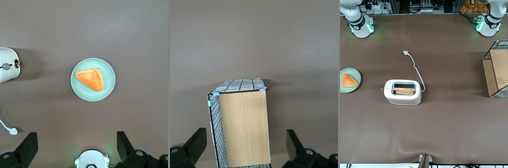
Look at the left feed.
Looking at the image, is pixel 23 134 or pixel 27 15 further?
pixel 23 134

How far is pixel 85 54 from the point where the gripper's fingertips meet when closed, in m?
0.479

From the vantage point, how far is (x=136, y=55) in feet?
1.939

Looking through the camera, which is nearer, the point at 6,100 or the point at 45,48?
the point at 45,48

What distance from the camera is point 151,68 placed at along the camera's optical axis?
604 mm

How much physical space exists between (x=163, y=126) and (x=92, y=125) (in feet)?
1.203

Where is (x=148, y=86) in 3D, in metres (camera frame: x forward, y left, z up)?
(0.626, -0.302, -0.012)

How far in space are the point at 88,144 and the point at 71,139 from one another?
3.76 inches

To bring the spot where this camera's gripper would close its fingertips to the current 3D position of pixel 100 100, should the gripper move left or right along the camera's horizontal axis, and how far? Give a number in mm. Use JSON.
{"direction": "right", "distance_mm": 88}

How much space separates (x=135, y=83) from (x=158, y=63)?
13.5cm

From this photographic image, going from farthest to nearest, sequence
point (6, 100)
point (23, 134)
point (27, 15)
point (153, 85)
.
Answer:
point (23, 134) > point (6, 100) > point (153, 85) > point (27, 15)

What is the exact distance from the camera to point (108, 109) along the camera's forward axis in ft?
2.168

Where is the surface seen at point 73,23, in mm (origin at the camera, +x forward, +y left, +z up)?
(565, 45, 255)

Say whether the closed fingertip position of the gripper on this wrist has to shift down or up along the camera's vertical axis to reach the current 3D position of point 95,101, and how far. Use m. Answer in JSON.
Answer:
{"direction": "down", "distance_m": 0.032}

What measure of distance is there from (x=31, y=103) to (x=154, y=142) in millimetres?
674

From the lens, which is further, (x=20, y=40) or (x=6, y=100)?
(x=6, y=100)

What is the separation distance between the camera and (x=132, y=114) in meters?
0.666

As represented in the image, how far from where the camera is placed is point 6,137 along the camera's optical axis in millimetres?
721

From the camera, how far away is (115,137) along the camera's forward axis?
0.702 meters

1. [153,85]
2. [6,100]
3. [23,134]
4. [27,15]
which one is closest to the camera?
[27,15]

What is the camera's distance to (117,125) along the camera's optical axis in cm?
68.4

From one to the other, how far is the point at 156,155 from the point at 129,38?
643 mm

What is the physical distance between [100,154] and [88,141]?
0.328ft

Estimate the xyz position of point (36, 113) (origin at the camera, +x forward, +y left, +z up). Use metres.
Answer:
(0.678, 0.239, -0.148)

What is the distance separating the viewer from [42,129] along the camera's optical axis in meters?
0.701

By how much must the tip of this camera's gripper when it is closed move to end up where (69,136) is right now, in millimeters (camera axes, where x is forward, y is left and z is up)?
(553, 72, -223)

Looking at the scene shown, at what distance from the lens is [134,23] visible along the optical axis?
0.558 m
